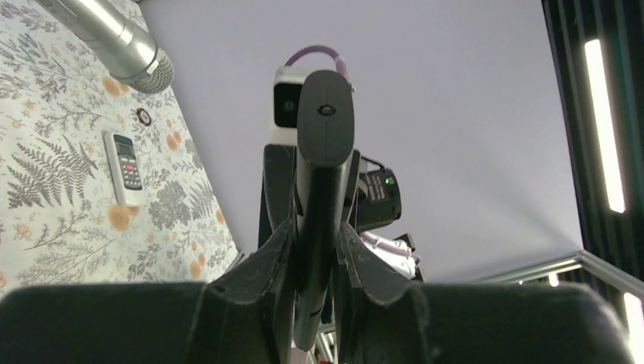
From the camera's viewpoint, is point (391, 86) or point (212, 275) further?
point (391, 86)

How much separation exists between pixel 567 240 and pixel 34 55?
4.063 feet

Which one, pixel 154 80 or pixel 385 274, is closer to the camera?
pixel 385 274

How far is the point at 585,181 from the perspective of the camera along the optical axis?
2618mm

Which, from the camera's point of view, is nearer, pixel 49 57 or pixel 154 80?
pixel 154 80

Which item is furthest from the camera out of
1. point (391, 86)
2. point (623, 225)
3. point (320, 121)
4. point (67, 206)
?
point (623, 225)

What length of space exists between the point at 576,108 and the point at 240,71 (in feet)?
9.01

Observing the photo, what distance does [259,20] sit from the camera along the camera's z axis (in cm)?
83.8

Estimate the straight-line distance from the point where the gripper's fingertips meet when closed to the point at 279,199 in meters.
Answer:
0.07

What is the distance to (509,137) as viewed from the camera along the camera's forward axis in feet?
2.81

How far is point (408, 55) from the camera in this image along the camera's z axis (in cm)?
83.3

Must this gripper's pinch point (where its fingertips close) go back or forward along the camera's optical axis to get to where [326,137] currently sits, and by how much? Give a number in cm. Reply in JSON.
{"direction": "back", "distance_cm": 7.1}

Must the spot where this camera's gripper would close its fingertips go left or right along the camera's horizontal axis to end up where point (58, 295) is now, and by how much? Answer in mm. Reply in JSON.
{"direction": "left", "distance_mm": 25}

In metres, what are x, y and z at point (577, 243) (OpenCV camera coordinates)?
(0.710, 0.163, 0.903)

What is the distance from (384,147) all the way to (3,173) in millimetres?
744

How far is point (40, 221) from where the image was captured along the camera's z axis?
0.41 m

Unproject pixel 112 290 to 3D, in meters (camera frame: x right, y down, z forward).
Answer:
(-0.022, 0.011, 0.033)

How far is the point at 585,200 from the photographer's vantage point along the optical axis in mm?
2635

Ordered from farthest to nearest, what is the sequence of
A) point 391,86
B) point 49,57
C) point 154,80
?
point 391,86
point 49,57
point 154,80

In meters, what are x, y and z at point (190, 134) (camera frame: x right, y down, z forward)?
(-0.371, -0.142, 0.906)

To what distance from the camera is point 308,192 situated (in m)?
0.08

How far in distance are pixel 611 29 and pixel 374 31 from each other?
6.573 feet

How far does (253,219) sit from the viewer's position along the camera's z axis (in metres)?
0.95

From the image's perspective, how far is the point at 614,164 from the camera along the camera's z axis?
2.25m

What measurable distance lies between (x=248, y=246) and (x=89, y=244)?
52.0cm

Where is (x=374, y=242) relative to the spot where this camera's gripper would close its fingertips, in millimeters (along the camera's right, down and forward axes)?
(74, 62, 315)

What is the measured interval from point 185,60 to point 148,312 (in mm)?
973
